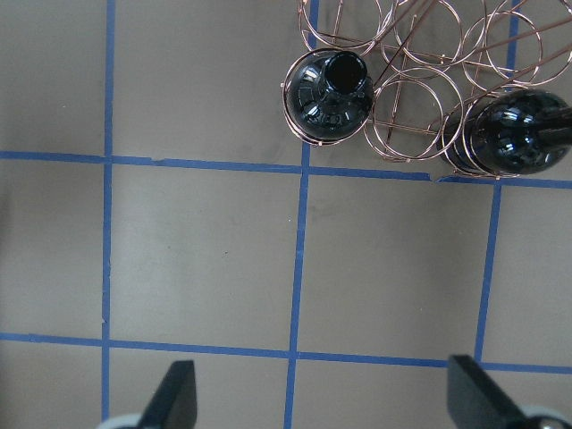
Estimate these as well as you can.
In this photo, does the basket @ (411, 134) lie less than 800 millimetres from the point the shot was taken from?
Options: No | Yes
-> Yes
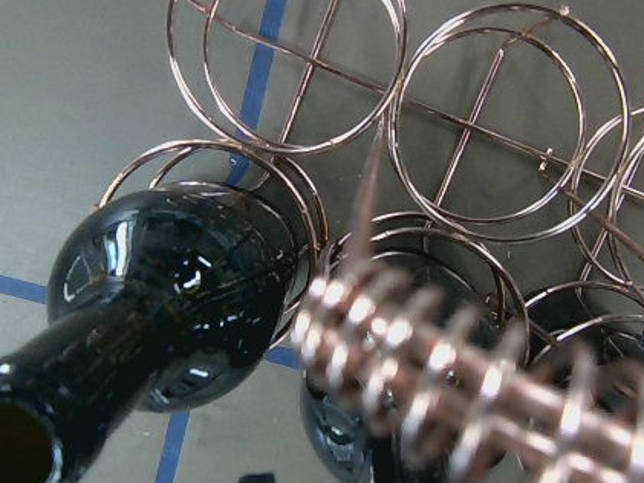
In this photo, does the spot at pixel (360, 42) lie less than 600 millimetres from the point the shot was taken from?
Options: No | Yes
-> Yes
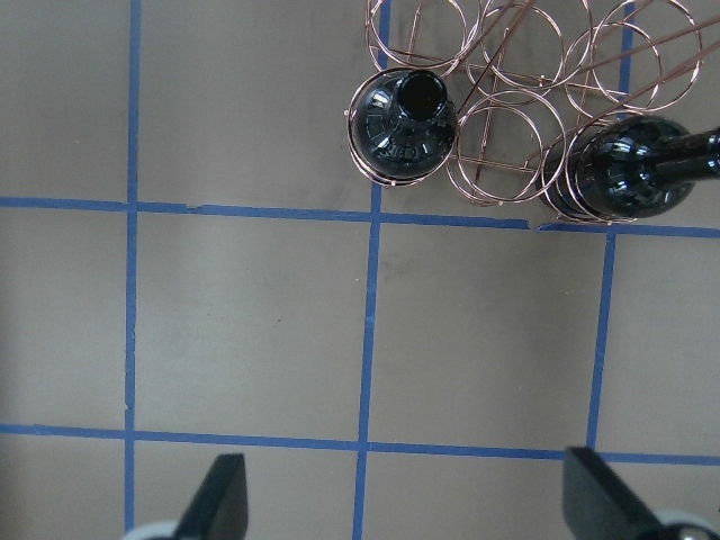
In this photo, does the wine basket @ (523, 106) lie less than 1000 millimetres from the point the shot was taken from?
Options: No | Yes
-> Yes
